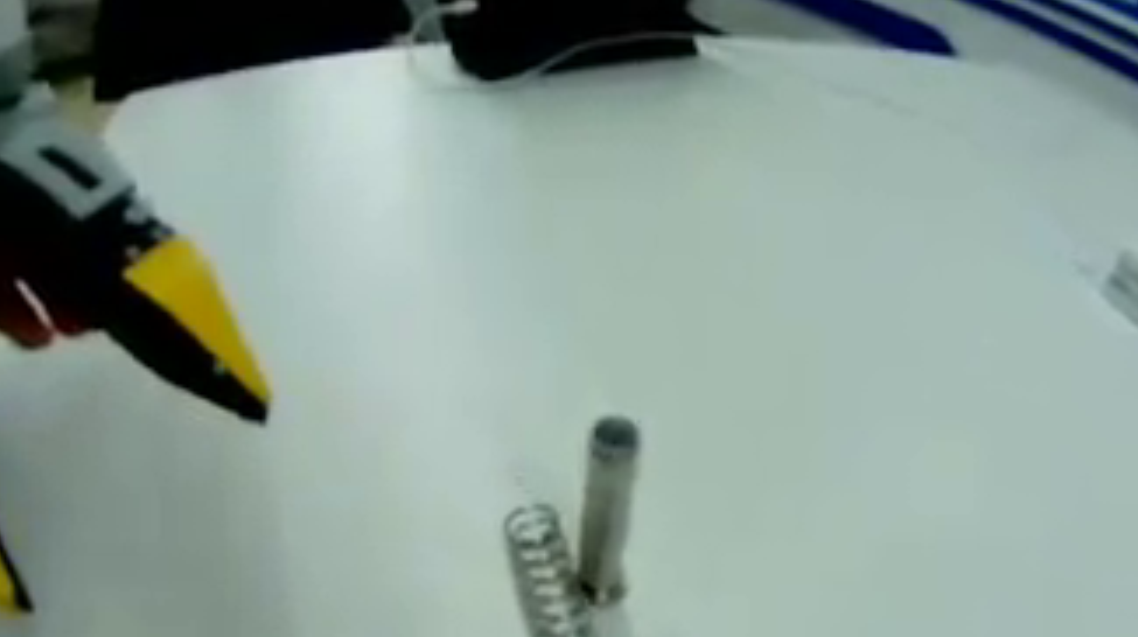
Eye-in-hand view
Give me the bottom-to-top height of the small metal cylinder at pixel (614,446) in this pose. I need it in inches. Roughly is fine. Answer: I'd say 2 inches.
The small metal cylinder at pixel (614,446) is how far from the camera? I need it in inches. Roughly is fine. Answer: Maybe 6 inches.
